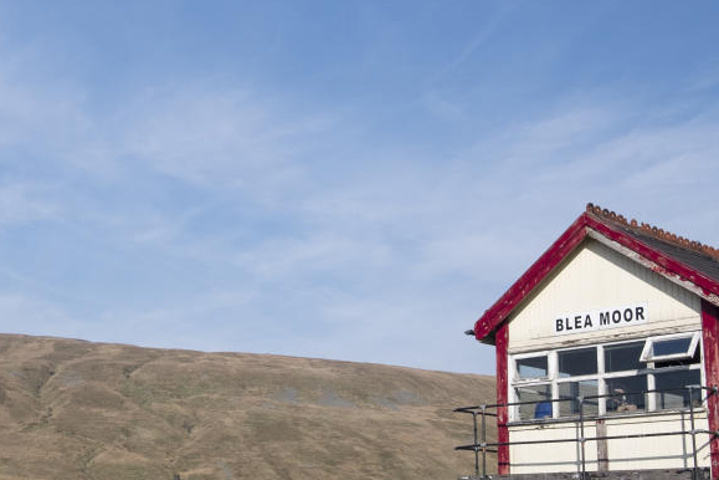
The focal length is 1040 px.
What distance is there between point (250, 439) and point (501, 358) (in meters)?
42.0

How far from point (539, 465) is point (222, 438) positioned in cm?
4321

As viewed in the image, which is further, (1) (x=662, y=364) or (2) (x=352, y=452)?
(2) (x=352, y=452)

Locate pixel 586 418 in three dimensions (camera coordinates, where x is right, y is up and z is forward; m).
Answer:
(3.95, -3.12, 18.52)

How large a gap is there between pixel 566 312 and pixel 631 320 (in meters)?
1.26

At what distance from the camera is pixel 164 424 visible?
206ft

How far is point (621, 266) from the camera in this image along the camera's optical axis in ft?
62.0

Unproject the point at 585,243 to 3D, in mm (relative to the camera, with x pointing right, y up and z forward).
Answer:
(4118, -65, 19398)

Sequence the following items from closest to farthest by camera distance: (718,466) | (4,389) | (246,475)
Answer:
(718,466)
(246,475)
(4,389)

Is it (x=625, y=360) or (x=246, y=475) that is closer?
(x=625, y=360)

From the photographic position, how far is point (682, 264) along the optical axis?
57.8ft

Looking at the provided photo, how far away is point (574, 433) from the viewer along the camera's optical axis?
61.7 ft

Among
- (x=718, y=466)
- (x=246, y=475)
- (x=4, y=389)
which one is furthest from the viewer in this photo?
(x=4, y=389)

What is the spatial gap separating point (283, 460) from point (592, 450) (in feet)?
129

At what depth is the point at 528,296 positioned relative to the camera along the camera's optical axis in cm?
1994

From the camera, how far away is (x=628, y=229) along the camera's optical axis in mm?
19507

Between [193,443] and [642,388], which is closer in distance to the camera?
[642,388]

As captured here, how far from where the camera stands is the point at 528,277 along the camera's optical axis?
19828mm

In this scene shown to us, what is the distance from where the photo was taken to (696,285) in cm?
1738

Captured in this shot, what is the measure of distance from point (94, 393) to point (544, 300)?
5583 cm

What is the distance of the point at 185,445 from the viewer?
57960 millimetres

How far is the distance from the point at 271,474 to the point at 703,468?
38.6m

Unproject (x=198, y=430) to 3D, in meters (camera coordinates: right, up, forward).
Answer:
(-9.67, -11.42, 62.00)
